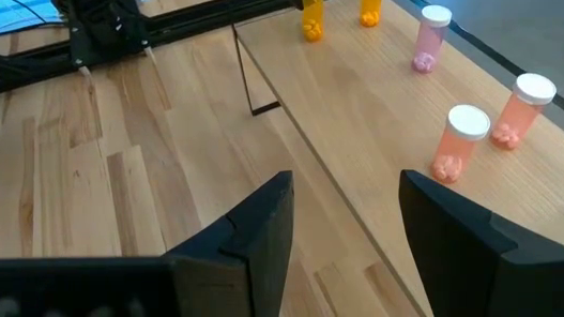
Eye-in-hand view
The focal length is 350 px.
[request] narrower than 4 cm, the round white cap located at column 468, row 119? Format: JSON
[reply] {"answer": true}
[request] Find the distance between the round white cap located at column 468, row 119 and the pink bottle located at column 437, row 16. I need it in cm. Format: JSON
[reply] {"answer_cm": 12.3}
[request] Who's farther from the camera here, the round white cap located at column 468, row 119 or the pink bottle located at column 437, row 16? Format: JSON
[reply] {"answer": "pink bottle"}
